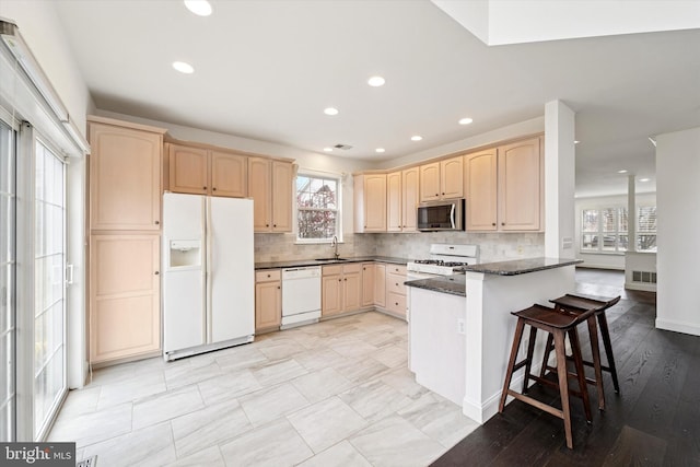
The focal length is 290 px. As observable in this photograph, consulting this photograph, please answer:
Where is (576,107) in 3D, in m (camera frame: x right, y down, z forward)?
(2.37, -1.31, 3.06)

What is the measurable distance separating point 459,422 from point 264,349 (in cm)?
218

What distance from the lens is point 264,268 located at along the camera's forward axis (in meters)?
3.83

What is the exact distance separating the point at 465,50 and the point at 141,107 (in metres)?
3.25

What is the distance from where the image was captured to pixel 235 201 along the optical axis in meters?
3.42

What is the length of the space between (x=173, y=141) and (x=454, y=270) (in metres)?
3.34

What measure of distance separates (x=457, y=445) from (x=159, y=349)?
295cm

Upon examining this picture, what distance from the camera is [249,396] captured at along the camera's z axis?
2.38 m

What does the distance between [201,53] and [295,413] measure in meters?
2.77

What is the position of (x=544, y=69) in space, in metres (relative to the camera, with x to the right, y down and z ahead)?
(1.56, -1.32, 2.36)

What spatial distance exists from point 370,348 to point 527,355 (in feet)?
5.29

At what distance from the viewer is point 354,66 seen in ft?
7.72

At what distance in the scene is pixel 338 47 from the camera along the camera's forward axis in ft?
6.93

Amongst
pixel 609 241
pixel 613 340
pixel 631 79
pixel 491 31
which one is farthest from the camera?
pixel 609 241

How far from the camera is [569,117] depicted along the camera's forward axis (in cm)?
306

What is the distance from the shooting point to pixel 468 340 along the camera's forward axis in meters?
2.12

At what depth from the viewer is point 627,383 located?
255 centimetres

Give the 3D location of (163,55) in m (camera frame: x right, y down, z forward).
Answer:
(-1.42, -1.36, 2.23)

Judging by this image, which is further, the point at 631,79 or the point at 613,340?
the point at 613,340

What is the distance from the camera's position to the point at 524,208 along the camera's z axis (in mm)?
3297

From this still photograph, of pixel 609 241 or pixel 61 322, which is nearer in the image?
pixel 61 322

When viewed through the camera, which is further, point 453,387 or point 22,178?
point 453,387

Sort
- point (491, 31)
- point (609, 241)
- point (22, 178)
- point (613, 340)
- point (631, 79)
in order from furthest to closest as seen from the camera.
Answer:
point (609, 241), point (613, 340), point (631, 79), point (491, 31), point (22, 178)
